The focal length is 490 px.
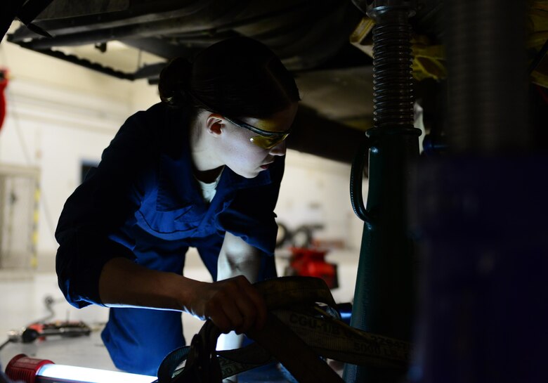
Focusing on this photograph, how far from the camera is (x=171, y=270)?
1.57 metres

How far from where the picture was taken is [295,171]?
1122 cm

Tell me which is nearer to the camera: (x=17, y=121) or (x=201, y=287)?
(x=201, y=287)

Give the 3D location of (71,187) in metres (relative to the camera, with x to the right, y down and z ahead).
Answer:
(-3.13, -0.07, 7.62)

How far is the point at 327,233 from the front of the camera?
11758mm

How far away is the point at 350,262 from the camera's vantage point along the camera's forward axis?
7758 mm

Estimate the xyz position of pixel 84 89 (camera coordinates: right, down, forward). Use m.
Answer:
(-2.91, -1.56, 7.58)

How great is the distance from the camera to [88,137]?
779 cm

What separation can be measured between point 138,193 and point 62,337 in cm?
134

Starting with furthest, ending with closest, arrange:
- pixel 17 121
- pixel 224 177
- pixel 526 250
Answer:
pixel 17 121
pixel 224 177
pixel 526 250

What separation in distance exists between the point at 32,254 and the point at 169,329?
6149mm

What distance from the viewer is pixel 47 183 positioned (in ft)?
24.0

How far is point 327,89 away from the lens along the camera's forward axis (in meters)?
2.43

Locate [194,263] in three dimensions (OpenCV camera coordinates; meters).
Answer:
(-1.25, 1.12, 7.71)

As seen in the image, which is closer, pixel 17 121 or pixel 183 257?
pixel 183 257

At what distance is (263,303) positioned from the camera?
2.36ft

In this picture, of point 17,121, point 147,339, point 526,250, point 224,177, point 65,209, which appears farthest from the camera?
point 17,121

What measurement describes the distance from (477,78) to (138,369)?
1.39 m

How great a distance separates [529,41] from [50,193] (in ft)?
24.1

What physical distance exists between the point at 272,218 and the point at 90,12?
2.59 ft

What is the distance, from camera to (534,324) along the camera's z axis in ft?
1.07

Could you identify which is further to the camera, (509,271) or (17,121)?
(17,121)

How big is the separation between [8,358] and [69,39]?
1.08 metres
